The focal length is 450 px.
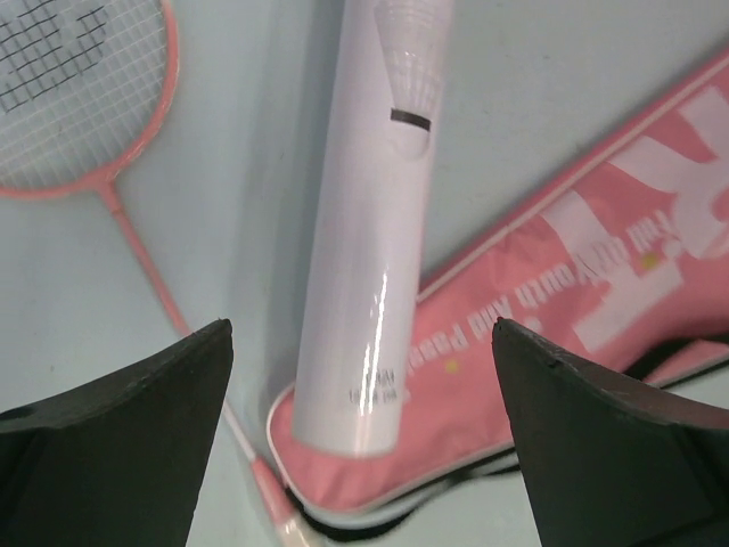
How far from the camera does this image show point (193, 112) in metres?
0.301

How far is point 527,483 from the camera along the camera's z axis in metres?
0.118

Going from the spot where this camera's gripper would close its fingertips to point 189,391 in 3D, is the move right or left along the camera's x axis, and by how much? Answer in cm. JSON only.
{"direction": "left", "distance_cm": 4.3}

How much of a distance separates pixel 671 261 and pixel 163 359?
0.322m

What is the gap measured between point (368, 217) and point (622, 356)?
208 mm

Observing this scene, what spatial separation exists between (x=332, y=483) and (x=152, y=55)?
31.3 cm

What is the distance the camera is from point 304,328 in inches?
10.13

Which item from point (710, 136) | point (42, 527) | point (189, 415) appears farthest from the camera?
point (710, 136)

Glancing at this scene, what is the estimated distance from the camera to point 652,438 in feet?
0.219

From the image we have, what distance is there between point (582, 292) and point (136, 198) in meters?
0.313

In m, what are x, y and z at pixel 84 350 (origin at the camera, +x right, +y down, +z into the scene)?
(-0.202, 0.052, 0.314)

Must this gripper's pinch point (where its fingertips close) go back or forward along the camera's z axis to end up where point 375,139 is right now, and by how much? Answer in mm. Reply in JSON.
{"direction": "forward", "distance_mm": 86}

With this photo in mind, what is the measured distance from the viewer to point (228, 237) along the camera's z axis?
1.013ft

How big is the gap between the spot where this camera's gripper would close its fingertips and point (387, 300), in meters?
0.093

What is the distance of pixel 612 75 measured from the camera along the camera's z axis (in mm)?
303

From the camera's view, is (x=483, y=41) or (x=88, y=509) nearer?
(x=88, y=509)

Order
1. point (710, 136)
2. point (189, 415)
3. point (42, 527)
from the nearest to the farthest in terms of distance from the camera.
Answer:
point (42, 527), point (189, 415), point (710, 136)

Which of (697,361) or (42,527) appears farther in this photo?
(697,361)

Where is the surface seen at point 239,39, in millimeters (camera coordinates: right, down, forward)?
(-87, -160, 297)

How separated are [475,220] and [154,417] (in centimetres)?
25.8

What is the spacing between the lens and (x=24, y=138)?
296mm

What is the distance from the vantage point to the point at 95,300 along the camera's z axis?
310 millimetres

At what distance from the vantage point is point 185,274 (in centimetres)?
31.0

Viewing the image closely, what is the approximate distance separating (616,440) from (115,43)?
1.161ft

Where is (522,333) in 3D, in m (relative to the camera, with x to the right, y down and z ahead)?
(0.044, 0.016, 0.126)

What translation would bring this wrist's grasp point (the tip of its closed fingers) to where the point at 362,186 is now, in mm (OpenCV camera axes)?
(-1, -66, 88)
